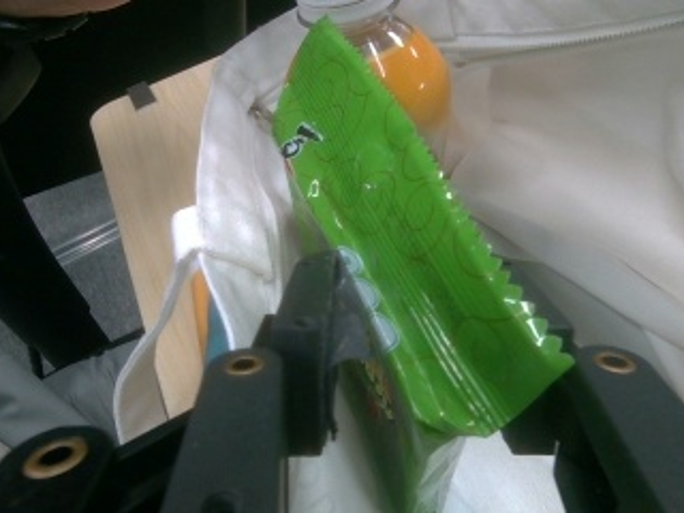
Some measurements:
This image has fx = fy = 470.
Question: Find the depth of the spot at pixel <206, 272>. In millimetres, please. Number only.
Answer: 143

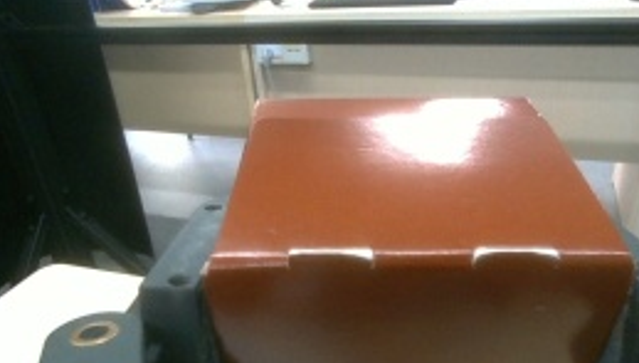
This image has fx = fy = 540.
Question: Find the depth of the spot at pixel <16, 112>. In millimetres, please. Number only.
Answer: 1363

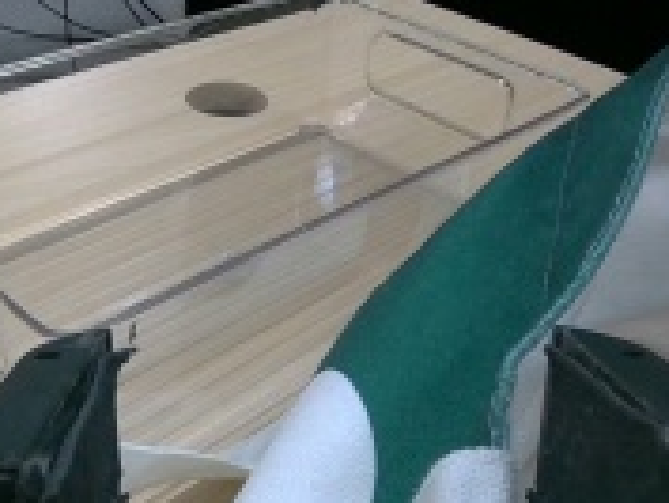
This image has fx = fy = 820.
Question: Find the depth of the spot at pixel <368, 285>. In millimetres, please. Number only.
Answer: 360

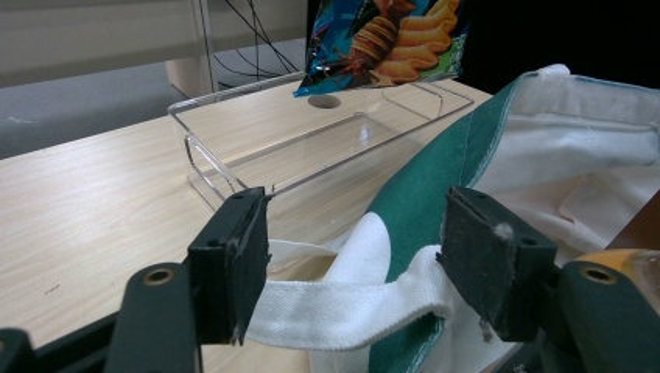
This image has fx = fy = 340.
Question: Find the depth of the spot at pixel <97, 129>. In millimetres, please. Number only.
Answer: 1589

